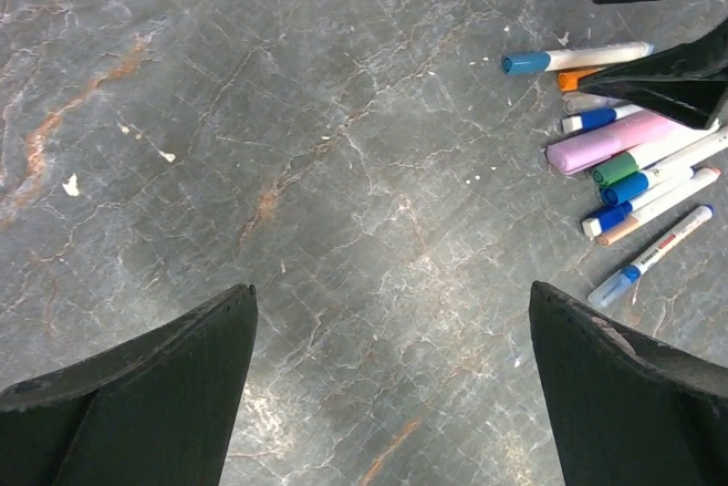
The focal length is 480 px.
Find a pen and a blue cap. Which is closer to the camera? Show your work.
Pen: pixel (642, 216), depth ≈ 35.1 cm
Blue cap: pixel (521, 63), depth ≈ 31.0 cm
Compare the depths: 31.0 < 35.1
Closer: blue cap
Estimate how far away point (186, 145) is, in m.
0.26
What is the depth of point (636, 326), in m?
0.37
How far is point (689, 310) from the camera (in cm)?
38.7
